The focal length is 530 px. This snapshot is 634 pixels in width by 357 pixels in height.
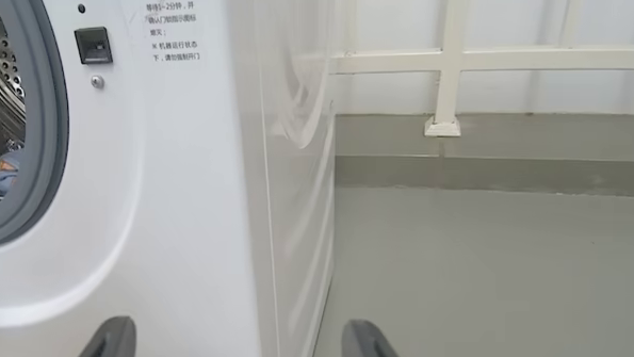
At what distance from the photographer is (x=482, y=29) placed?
1.045m

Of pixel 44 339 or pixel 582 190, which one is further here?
pixel 582 190

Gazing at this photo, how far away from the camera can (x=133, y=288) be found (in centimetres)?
37.3

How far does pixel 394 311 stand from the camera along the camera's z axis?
73.6cm

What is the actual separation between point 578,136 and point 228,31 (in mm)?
926

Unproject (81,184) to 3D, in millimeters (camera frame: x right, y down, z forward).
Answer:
(-171, 3, 361)

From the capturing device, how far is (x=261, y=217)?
35.8cm

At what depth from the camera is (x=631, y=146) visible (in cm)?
101.4

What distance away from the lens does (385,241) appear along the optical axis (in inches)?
35.08

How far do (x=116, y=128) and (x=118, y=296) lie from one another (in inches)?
5.30

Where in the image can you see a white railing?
[607,55]

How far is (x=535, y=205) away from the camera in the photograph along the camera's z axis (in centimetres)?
97.5

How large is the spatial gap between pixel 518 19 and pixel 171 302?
0.883 meters

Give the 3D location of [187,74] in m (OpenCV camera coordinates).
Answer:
(-0.073, -0.059, 0.295)

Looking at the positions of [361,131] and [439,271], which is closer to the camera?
[439,271]

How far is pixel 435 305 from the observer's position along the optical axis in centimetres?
74.8

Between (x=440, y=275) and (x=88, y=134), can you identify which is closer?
(x=88, y=134)

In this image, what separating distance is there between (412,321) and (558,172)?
1.435ft
